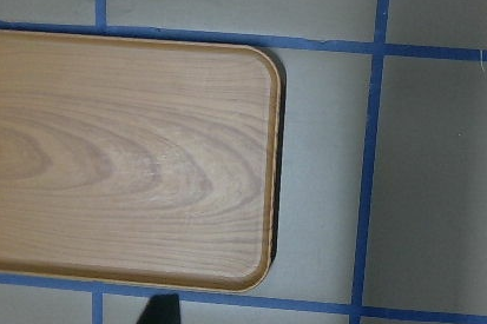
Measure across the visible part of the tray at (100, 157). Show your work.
True size ≈ 22.5 cm
Opposite edges: (95, 278), (111, 38)
Apparent size = √((111 - 95)² + (278 - 38)²) = 241 px
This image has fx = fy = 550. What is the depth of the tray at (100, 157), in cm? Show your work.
Depth = focal length × true size / apparent size = 550 × 22.5 / 241 = 51.3 cm
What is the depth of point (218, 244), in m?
0.500
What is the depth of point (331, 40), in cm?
47.1
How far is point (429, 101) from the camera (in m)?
0.473
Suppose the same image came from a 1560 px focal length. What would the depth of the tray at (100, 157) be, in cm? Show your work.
Depth = focal length × true size / apparent size = 1560 × 22.5 / 241 = 145.6 cm
